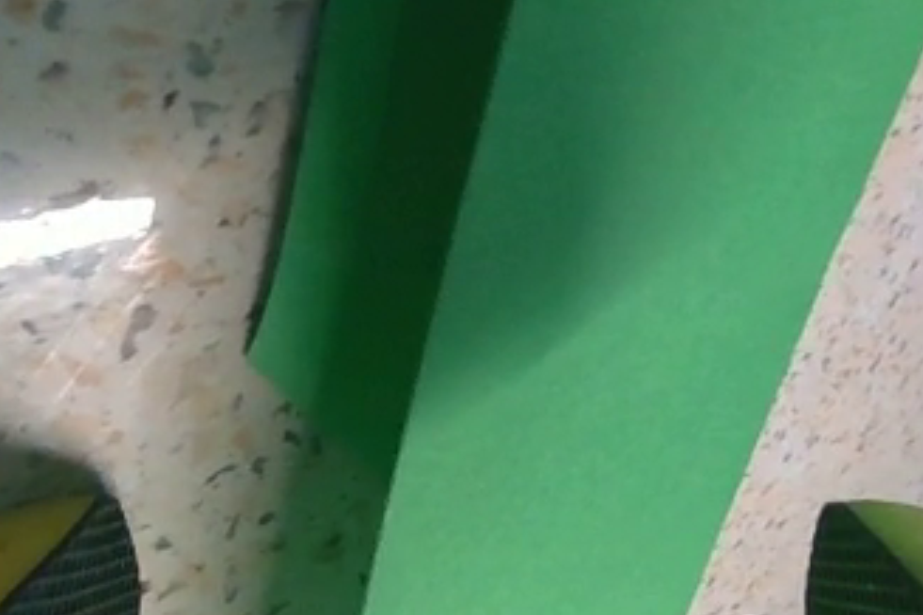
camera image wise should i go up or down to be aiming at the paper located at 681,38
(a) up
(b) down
a
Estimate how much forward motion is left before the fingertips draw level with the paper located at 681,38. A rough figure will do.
0.02m
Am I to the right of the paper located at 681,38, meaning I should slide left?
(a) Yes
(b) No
b
